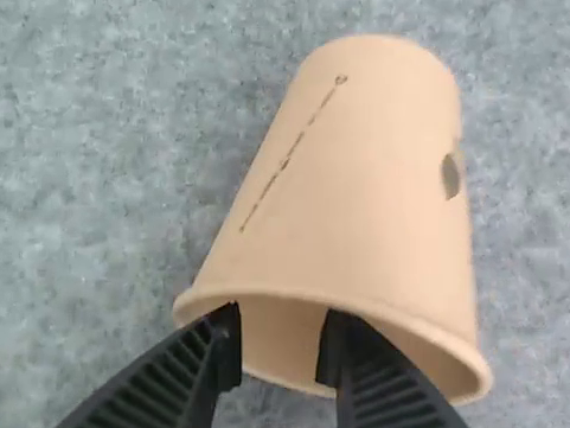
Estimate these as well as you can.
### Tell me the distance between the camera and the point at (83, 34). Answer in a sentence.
The camera is 0.197m from the point at (83, 34).

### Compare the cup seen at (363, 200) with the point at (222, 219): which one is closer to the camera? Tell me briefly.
The cup seen at (363, 200), by the look of it.

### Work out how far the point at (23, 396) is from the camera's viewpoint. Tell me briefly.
Around 0.148m.

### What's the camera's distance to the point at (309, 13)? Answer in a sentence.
The depth is 0.227m.

